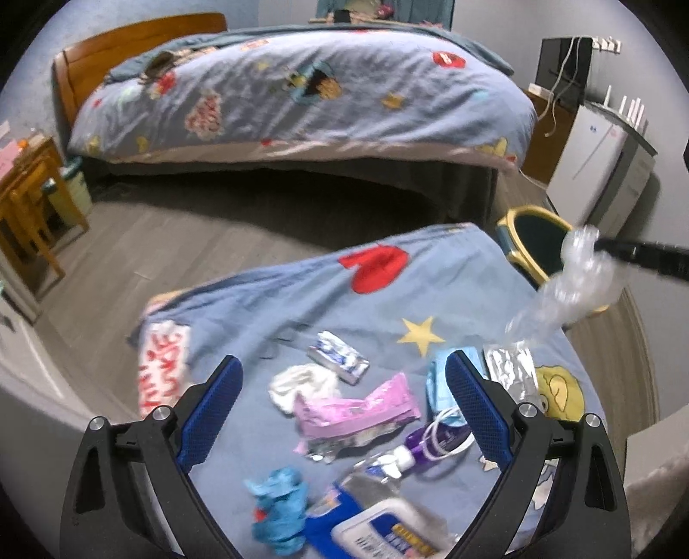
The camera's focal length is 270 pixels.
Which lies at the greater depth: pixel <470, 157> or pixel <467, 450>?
pixel <470, 157>
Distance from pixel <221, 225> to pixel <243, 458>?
69.8 cm
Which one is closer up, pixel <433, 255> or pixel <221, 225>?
pixel <433, 255>
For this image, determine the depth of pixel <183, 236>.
69.7 cm
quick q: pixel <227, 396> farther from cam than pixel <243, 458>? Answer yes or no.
no
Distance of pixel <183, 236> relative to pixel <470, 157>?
78.5 cm
